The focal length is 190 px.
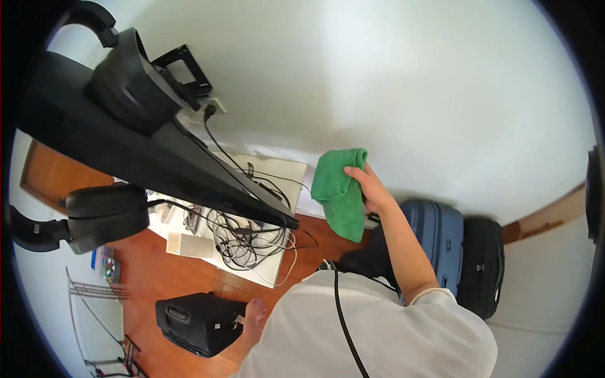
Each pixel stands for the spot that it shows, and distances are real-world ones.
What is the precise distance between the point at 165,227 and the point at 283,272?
0.599 m

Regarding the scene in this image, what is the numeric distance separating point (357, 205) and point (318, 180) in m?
0.115

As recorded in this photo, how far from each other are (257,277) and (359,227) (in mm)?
395

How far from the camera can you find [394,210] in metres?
0.373

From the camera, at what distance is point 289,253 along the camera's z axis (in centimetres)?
65.4

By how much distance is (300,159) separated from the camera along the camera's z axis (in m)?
0.720

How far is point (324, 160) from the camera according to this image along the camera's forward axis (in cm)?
46.0

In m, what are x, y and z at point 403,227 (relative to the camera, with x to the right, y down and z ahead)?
(0.201, 0.068, 0.361)

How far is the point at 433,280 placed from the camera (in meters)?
0.329

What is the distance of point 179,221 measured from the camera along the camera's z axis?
71.9 centimetres

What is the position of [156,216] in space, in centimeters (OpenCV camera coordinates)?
(-72.3, 10.5, 72.0)

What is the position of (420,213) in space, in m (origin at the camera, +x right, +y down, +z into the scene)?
(0.435, 0.072, 0.647)

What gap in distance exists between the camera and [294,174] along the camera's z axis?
0.731 meters

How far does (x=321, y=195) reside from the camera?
468 millimetres

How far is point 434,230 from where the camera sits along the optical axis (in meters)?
0.612

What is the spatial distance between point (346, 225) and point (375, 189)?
0.419 feet
